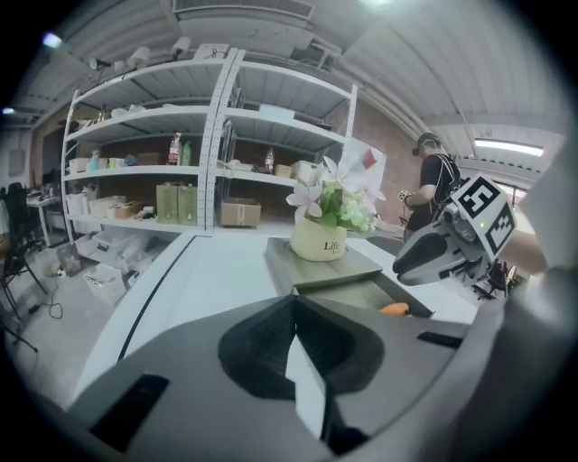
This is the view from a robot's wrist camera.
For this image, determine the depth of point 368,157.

about 42.2 in

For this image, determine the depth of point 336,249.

about 10.8 in

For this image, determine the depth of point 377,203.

about 81.5 in

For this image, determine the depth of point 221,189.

about 53.0 in

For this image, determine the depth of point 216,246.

about 13.8 in

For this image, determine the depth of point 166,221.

about 32.4 in

